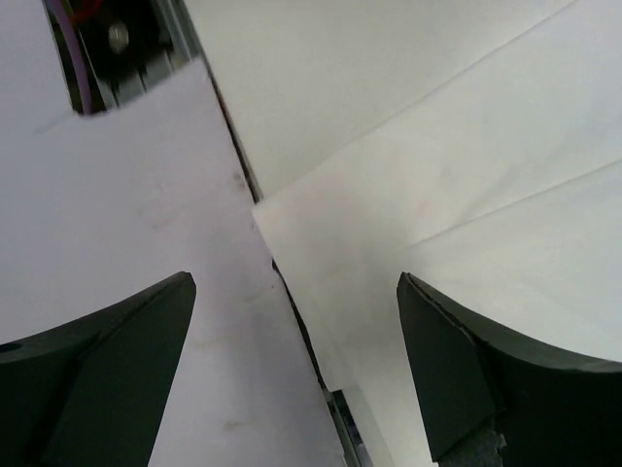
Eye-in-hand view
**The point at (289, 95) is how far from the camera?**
The estimated depth of the point at (289, 95) from the camera is 25.0 centimeters.

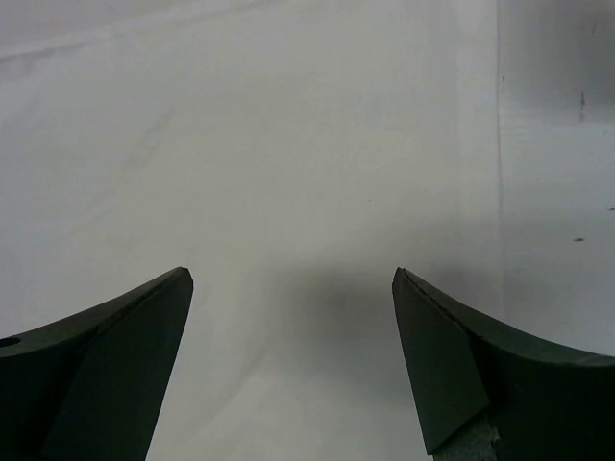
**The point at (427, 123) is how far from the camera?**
The estimated depth of the point at (427, 123) from the camera is 20.9 centimeters.

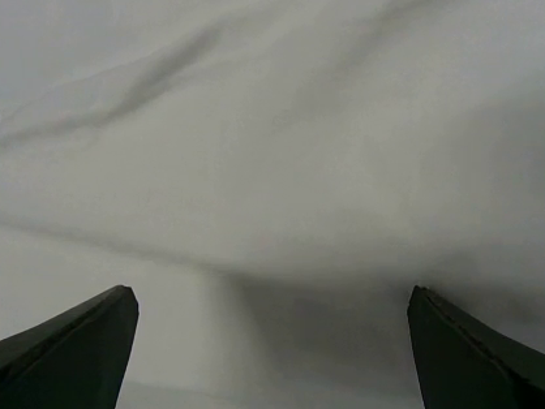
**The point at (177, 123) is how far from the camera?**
The estimated depth of the point at (177, 123) from the camera is 17.8 centimeters.

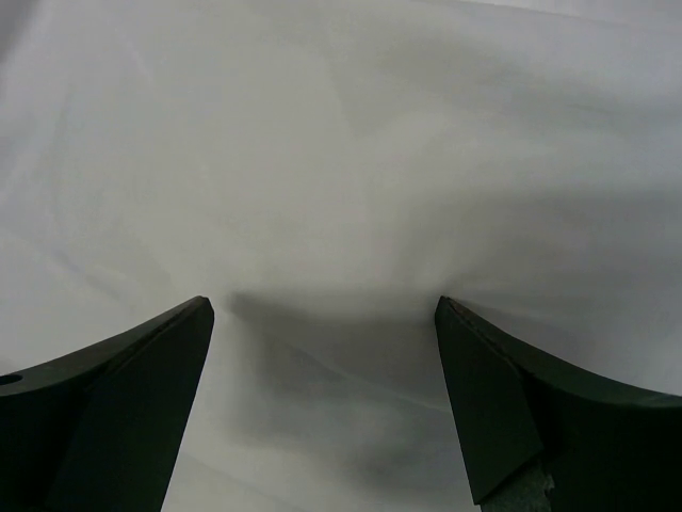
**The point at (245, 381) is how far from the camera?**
The estimated depth of the point at (245, 381) from the camera is 18.3 centimeters.

